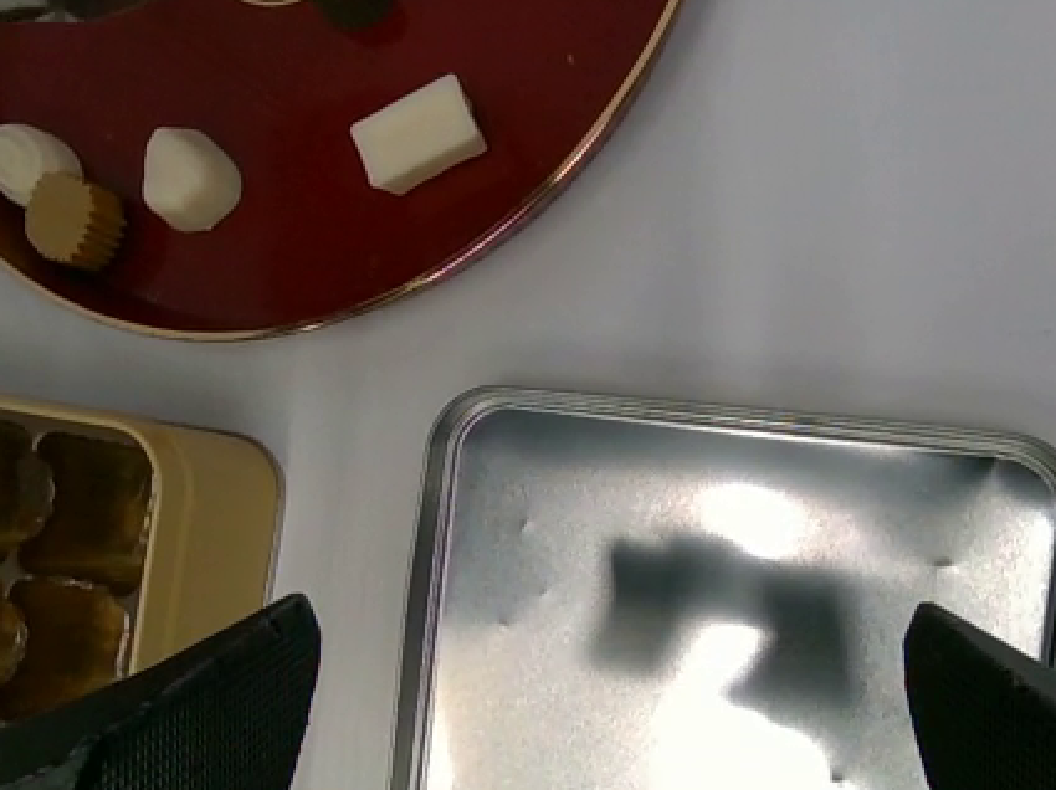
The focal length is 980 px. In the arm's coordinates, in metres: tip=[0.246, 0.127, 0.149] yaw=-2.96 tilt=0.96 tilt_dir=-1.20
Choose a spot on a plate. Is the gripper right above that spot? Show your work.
Plate: at (547, 6)
Spot straight below the gripper: (738, 598)
Error right in the image ~ -0.056 m
Error up in the image ~ 0.180 m
Image right, in the arm's axes = (cos(yaw), sin(yaw)) = (cos(-2.96), sin(-2.96)) = (-0.984, -0.181)
Image up, in the arm's axes = (-sin(yaw), cos(yaw)) = (0.181, -0.984)
Move = error right * image right + error up * image up = -0.056 * (-0.984, -0.181) + 0.180 * (0.181, -0.984) = (0.088, -0.167) m
New position = tip + move = (0.246, 0.127) + (0.088, -0.167) = (0.334, -0.040) m
Distance to move = sqrt(0.088**2 + (-0.167)**2) = 0.189 m
Lined up (within 0.02 m)? 0.189 >= 0.02, so no
